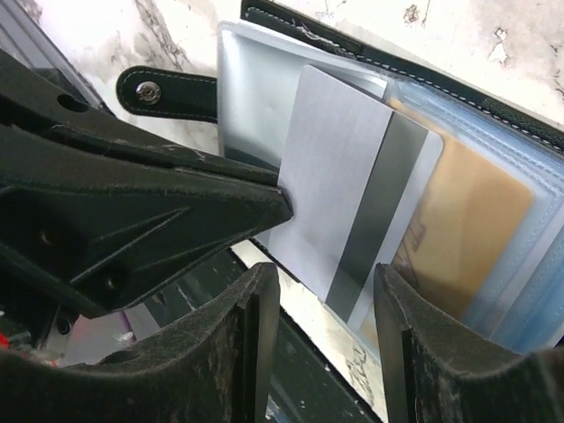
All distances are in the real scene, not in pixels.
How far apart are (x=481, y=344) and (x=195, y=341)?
0.052m

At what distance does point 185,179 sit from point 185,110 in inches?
2.18

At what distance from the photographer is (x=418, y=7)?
0.413ft

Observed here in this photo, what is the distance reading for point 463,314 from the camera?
0.125 metres

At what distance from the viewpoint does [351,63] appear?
0.138 meters

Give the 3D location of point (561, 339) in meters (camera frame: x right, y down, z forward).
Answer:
(0.073, 0.034, 0.105)

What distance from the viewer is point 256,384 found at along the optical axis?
11.3 cm

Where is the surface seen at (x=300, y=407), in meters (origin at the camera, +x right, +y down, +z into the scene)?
(0.010, 0.104, 0.230)

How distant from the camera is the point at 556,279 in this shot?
10.1 centimetres

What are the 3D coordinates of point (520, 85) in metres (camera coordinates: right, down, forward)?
(0.063, -0.034, 0.108)

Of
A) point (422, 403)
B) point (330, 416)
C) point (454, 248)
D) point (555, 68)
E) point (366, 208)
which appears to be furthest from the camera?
point (330, 416)

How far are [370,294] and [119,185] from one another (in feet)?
0.301

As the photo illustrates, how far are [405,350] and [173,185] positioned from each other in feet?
0.323

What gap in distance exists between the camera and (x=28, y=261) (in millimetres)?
147

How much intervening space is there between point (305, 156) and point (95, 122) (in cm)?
7.2

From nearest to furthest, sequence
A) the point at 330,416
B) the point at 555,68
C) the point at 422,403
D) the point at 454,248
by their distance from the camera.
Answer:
the point at 422,403, the point at 555,68, the point at 454,248, the point at 330,416

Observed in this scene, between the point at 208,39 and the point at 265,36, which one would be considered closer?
the point at 265,36

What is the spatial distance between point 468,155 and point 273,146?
80 millimetres

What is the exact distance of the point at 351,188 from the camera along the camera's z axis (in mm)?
146

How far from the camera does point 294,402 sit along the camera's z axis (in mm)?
232

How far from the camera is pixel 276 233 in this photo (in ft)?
0.598

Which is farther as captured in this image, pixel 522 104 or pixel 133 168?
pixel 133 168
